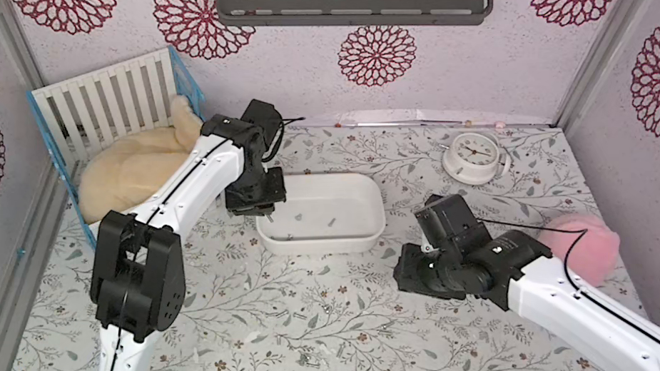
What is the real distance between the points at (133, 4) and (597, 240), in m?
0.957
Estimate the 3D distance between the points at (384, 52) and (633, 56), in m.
0.478
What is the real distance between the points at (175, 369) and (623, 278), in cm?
83.2
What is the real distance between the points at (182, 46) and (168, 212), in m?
0.613
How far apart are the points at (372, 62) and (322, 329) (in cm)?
59.0
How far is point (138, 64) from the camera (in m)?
1.062
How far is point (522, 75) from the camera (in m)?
1.177
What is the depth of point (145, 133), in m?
1.192
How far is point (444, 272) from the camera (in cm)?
68.6
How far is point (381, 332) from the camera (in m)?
0.922
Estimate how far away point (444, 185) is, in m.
1.137
